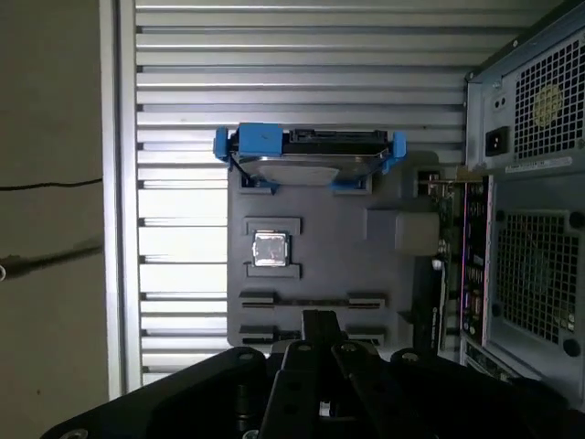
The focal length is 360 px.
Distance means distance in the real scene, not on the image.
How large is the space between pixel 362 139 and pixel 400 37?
0.701 feet

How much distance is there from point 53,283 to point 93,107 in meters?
0.574

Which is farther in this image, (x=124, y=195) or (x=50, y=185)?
(x=50, y=185)

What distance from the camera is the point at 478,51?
36.8 centimetres

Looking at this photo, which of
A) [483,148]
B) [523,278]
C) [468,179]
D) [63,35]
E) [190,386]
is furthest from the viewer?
[63,35]

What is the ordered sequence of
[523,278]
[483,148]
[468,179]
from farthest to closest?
[483,148] → [523,278] → [468,179]

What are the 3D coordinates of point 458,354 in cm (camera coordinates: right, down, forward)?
(17.7, 14.0, 38.3)

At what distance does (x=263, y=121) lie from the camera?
14.61 inches

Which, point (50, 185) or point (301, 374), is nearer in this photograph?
point (301, 374)

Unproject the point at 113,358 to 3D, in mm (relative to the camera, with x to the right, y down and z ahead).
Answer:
(-189, 142, 376)

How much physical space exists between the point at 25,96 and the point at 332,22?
1.183 meters

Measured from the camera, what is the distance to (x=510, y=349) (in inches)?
11.40

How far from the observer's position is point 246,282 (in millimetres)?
368

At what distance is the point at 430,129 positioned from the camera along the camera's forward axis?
0.372m

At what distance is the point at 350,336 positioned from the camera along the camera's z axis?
35.5 centimetres

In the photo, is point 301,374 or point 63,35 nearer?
point 301,374

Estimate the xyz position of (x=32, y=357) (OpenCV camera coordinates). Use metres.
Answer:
(-0.850, 0.434, 1.163)

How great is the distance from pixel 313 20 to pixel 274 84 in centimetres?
7.6

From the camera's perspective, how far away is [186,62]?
0.368 meters

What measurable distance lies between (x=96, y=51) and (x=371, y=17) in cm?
107.1

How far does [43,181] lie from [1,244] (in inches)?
9.67

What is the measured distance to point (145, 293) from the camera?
380mm

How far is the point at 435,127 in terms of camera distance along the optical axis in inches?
14.66
